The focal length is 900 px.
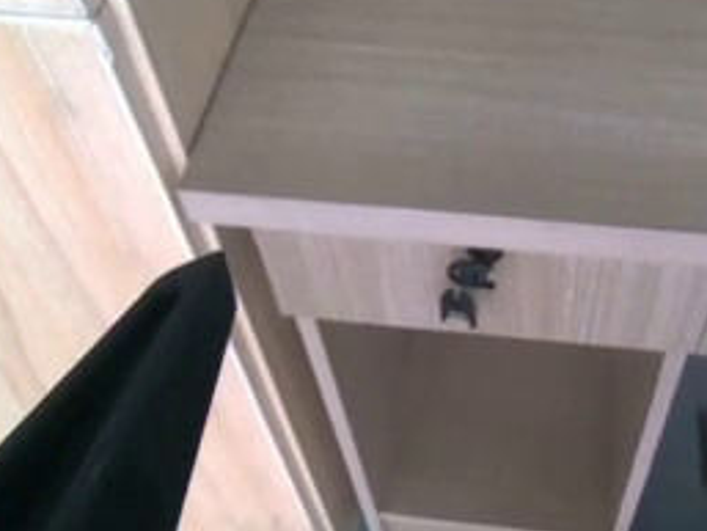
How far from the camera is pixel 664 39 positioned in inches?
21.95

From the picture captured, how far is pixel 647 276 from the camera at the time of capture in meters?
0.52

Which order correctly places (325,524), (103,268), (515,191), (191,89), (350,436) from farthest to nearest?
(325,524) > (350,436) > (103,268) > (191,89) > (515,191)

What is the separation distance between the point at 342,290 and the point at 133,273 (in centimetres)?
13.5

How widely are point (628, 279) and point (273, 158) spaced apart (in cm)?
21.7

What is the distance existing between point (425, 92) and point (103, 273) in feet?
0.79

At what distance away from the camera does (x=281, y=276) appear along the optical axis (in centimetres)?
59.5

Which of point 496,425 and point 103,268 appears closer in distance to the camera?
point 103,268

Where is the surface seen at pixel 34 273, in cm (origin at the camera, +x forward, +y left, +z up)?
(63.5, 20.6, -0.7)

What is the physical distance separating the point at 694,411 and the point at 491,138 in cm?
76.1

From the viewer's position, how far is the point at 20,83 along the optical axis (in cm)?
49.0

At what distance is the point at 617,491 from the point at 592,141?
497 mm

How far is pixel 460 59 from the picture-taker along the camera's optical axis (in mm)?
563

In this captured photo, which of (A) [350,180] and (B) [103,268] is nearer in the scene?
(A) [350,180]

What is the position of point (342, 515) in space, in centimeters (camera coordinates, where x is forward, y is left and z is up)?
(99.6, 1.0, -27.6)

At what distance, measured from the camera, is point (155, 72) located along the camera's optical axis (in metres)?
0.49

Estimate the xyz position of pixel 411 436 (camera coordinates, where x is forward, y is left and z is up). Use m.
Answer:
(1.033, -0.067, -0.197)

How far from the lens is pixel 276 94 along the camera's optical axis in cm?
56.1

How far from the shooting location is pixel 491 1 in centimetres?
59.4

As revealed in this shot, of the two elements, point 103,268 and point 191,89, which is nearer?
point 191,89

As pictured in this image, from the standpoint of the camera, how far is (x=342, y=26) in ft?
1.94

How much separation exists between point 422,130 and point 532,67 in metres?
0.09

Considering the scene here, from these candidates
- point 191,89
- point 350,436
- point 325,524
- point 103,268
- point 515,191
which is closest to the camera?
point 515,191
